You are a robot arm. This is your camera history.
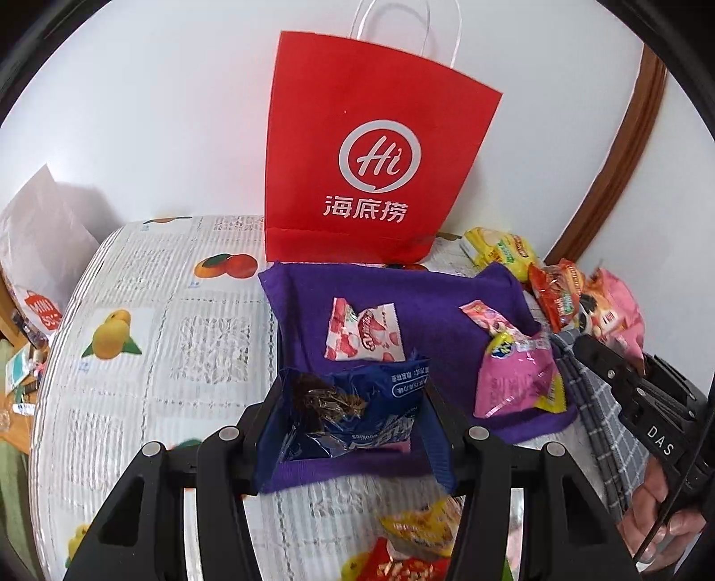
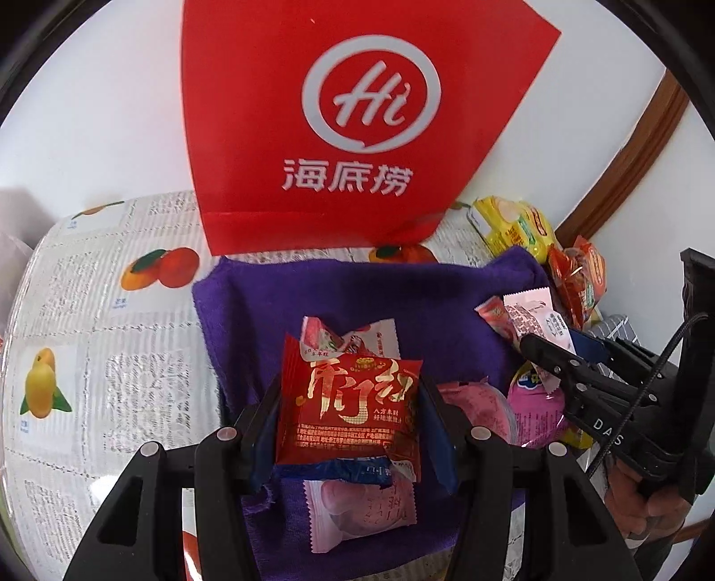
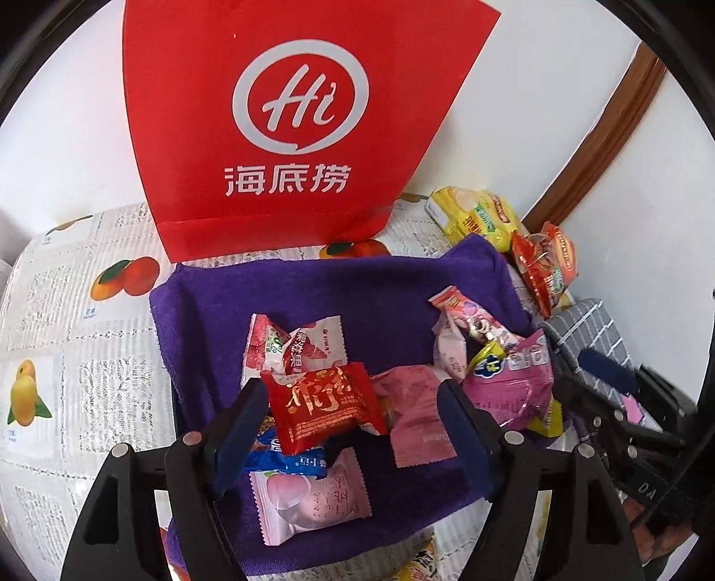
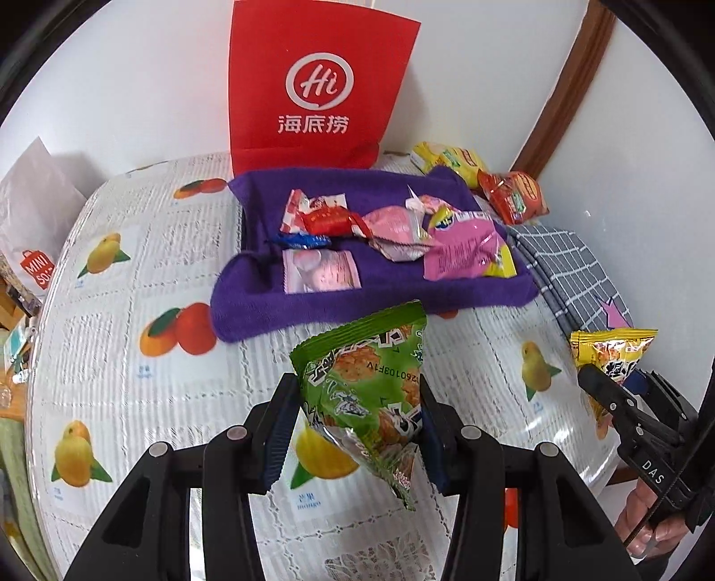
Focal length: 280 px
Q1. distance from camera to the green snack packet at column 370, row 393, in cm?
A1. 9.0

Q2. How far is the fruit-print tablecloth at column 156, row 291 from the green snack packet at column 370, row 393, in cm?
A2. 25.1

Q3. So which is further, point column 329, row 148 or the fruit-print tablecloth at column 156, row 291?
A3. point column 329, row 148

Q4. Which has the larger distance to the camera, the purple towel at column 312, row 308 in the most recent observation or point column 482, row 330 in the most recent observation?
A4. point column 482, row 330 in the most recent observation

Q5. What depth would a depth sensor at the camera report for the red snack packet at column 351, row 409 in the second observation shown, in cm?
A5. 9.7

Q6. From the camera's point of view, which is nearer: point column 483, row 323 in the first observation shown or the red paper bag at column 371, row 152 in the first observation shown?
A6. red paper bag at column 371, row 152 in the first observation shown

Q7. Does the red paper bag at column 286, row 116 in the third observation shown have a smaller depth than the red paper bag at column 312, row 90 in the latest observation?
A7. yes

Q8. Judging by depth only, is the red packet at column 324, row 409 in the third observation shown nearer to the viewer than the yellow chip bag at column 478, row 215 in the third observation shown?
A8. yes

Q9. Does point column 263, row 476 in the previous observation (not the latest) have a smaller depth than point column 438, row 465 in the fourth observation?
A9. no

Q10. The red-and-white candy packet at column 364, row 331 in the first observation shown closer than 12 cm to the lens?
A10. no

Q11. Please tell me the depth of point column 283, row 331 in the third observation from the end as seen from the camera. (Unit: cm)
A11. 19.5

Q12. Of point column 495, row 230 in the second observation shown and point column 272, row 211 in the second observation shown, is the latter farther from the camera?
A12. no

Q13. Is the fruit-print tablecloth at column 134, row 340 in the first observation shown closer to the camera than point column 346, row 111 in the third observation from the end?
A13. no

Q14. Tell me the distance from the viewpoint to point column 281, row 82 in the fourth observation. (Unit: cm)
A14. 23.8

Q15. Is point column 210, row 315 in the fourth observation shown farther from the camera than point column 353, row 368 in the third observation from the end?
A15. yes

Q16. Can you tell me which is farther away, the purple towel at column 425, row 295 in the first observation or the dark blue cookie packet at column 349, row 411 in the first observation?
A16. purple towel

